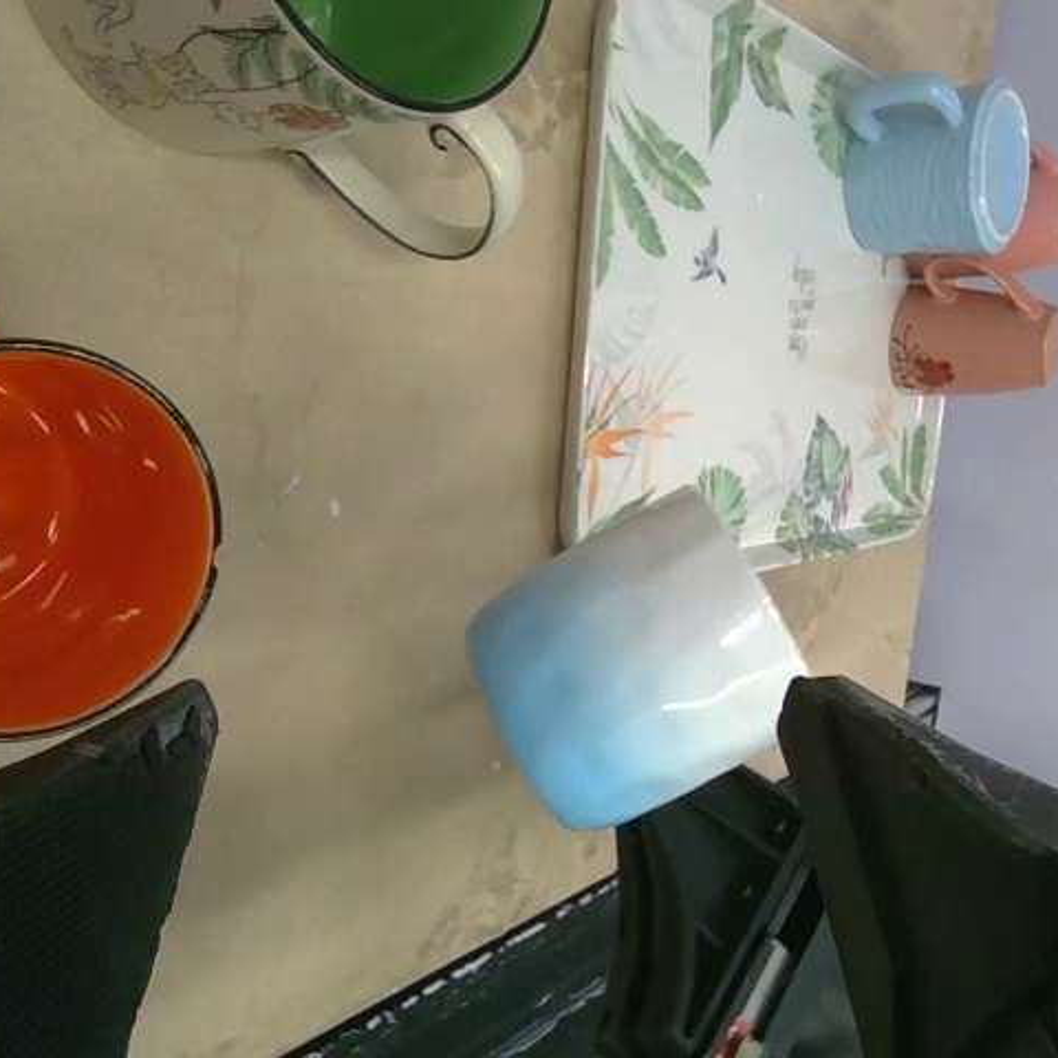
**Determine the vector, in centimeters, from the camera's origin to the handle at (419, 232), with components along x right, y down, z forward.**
[-5.0, -10.4, 32.3]

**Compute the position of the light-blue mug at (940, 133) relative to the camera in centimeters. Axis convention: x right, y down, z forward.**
[21.9, -23.8, 55.3]

